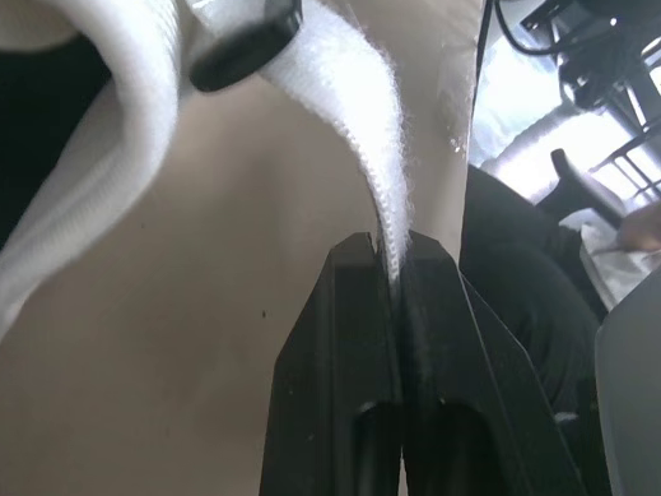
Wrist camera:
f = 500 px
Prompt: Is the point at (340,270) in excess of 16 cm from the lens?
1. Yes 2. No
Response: 2

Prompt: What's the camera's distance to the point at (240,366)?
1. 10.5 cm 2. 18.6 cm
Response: 1

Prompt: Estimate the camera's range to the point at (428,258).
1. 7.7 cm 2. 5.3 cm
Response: 1

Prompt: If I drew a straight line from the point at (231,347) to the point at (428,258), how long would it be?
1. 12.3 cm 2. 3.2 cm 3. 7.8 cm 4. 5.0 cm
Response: 4

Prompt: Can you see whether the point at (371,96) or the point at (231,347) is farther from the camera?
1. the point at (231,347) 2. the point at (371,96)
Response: 1

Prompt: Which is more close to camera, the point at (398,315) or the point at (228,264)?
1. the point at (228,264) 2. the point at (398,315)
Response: 2

